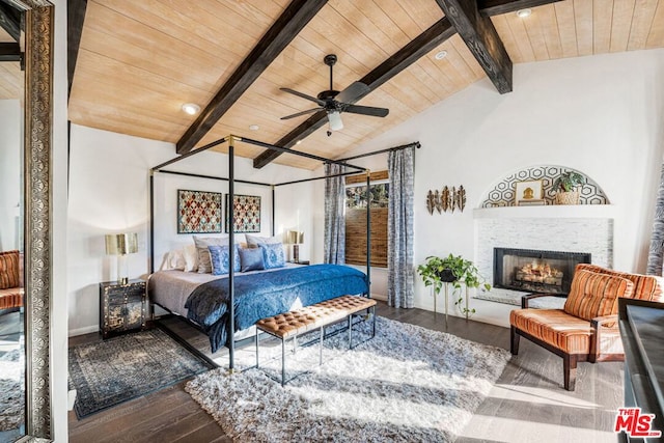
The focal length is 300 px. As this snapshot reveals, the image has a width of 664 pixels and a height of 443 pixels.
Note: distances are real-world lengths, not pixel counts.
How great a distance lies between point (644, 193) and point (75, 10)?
5.29 metres

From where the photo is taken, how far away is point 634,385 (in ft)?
2.33

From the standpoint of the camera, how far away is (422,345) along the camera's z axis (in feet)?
10.9

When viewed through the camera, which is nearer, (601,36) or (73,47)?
(73,47)

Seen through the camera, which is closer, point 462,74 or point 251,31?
point 251,31

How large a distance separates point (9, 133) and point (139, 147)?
132 inches

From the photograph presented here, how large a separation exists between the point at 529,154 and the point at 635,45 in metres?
1.38

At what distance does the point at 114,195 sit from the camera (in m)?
3.95

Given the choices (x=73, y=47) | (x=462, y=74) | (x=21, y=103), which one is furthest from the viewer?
(x=462, y=74)

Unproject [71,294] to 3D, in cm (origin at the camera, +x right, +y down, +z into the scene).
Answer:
(-310, 86, 361)

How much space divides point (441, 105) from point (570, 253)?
2.65m

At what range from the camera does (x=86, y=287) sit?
3.73m

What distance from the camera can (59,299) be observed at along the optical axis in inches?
53.5

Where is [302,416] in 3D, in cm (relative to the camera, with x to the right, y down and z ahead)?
(-20, 134, 210)

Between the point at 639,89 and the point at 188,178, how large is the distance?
18.8 ft

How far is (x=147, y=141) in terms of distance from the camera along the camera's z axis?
4258 mm

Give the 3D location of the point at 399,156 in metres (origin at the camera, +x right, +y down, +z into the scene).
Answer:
(1.11, -1.07, 4.96)

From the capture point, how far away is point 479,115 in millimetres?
4258

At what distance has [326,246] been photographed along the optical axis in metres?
5.94

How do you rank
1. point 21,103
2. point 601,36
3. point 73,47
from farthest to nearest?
point 601,36, point 73,47, point 21,103

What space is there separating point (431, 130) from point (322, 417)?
13.6ft

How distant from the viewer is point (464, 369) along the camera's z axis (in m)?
2.77

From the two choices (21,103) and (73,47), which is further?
(73,47)
